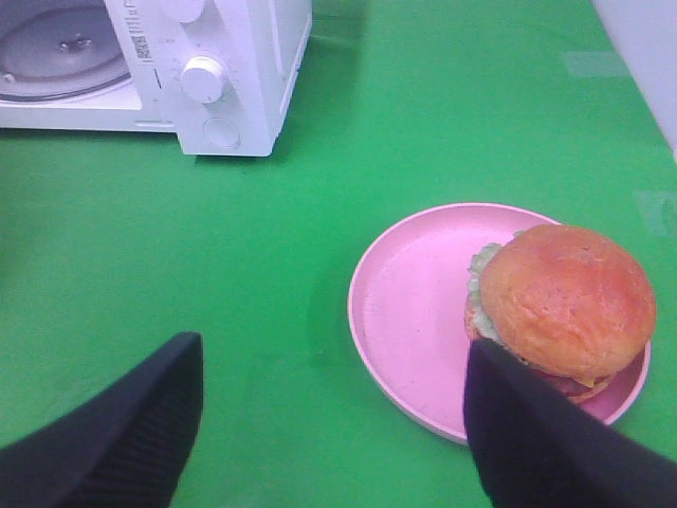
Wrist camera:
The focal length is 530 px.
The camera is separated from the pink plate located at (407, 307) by 41.2 cm.
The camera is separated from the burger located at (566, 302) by 30.5 cm.
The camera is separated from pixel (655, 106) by 57.0 cm.
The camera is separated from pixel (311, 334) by 40.3 cm.
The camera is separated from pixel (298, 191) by 51.0 cm.
